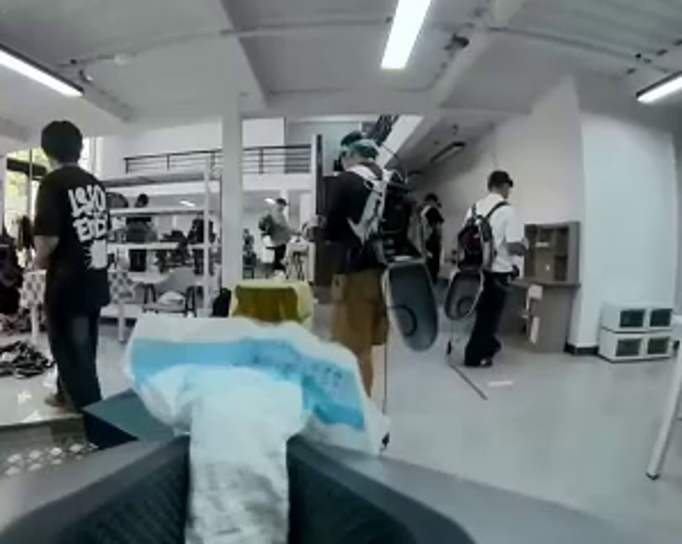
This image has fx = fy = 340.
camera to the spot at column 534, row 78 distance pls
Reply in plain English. Somewhere near 3.44 meters.
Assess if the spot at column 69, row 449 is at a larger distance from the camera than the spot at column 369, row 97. no
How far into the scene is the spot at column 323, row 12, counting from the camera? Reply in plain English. I'd estimate 2.39 meters.
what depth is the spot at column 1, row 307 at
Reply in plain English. Around 2.72 meters.
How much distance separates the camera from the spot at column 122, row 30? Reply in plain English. That's 2.08 meters.
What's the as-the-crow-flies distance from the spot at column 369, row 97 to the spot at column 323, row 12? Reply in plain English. I'd say 1.65 meters.
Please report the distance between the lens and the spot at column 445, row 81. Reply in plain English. The depth is 3.50 meters.
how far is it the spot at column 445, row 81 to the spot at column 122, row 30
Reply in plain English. About 3.17 meters.
